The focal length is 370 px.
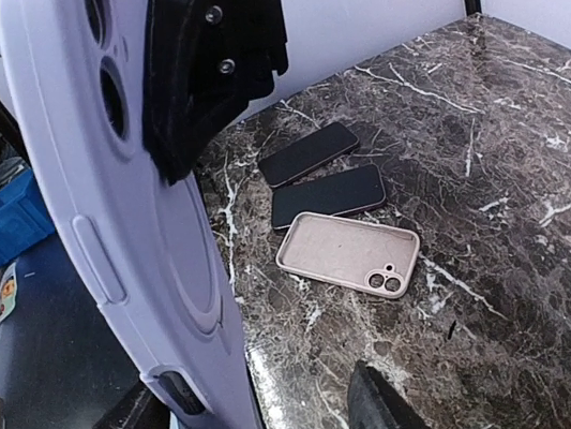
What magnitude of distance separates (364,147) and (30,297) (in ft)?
2.04

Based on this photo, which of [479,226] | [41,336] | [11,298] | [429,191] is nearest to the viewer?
[479,226]

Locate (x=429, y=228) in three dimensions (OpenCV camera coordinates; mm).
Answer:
(158, 17, 384)

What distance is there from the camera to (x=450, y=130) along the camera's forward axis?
46.7 cm

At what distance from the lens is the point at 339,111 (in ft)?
1.92

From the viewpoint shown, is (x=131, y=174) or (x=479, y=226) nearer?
(x=131, y=174)

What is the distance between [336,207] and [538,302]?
0.25 m

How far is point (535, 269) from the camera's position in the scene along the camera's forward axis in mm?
305

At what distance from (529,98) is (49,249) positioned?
883 millimetres

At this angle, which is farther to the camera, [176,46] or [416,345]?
[416,345]

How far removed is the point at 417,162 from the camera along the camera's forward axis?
45.1 cm

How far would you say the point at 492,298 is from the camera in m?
0.31

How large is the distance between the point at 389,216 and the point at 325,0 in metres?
0.46

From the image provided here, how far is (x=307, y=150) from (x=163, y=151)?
46.2 centimetres

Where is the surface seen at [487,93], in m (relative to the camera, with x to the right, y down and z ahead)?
(0.316, -0.181, 0.489)

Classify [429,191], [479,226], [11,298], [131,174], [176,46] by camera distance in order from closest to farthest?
[131,174], [176,46], [479,226], [429,191], [11,298]

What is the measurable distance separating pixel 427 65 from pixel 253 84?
1.836ft

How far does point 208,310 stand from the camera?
0.10 meters

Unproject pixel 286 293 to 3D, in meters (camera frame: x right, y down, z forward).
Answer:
(0.002, 0.086, 0.395)

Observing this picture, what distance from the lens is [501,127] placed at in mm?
436

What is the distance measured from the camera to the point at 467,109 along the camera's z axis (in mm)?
481

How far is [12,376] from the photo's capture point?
429 millimetres
